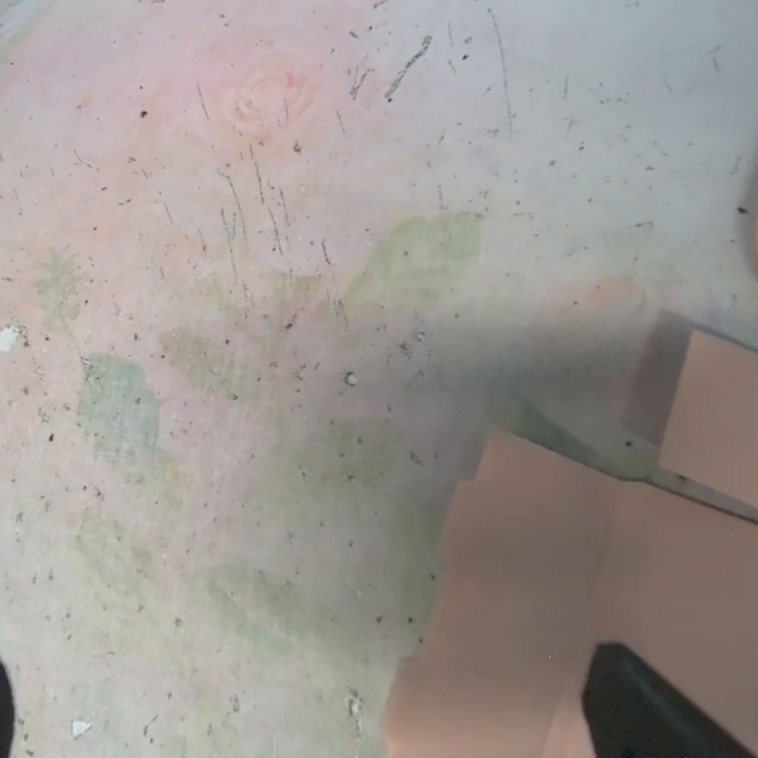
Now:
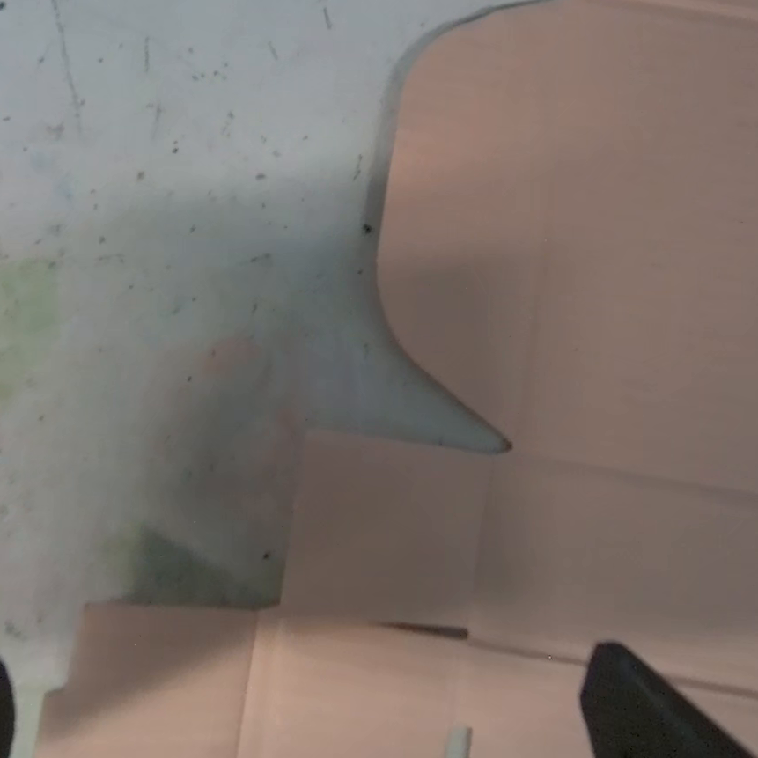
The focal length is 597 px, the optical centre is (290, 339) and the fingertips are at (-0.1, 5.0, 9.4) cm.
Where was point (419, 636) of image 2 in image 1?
out of view
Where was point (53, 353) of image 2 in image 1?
[471, 273]
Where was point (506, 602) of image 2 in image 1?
out of view
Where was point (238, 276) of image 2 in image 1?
[624, 236]
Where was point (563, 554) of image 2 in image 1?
out of view
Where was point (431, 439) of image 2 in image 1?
out of view
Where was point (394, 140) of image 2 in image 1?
out of view
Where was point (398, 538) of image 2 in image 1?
out of view
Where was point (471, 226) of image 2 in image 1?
out of view
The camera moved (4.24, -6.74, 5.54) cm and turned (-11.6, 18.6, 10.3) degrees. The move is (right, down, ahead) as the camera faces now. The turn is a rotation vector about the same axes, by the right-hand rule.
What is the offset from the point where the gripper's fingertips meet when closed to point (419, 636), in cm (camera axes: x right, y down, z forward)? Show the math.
In image 1: out of view, so can't triangulate
Depth by eye: about 13.3 cm
Right of the camera: about 2.9 cm
Down from the camera: about 6.2 cm
Offset = (right, down, depth) - fingertips = (2.9, 6.2, 13.3) - (-0.1, 5.0, 9.4) = (3.0, 1.2, 3.9) cm
Between the fingers? no
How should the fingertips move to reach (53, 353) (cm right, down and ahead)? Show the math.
In image 1: (471, 273)
Lens distortion: small
Corrected for the turn = (471, 273) rotated by (11.6, -18.6, -10.3) degrees = (250, 136)
Parallax in y = 136 - 353 = -217 px
Pixels from centre = 136 - 339 = -203 px
Depth = (focal length * move down - pixels from centre * move ahead) / parallax = (597 * (-6.74) - (-203) * 5.54) / (-217) = (-4023.78 - (-1124.62)) / (-217) = -2899.16 / (-217) = 13.4 cm
Right of the camera = (x - centre x) * depth / focal length = (53 - 290) * 13.4 / 597 = -5.3 cm
Down from the camera = (y - centre y) * depth / focal length = (353 - 339) * 13.4 / 597 = 0.3 cm
Offset = (right, down, depth) - fingertips = (-5.3, 0.3, 13.4) - (-0.1, 5.0, 9.4) = (-5.2, -4.7, 4.0) cm
Between the fingers? no
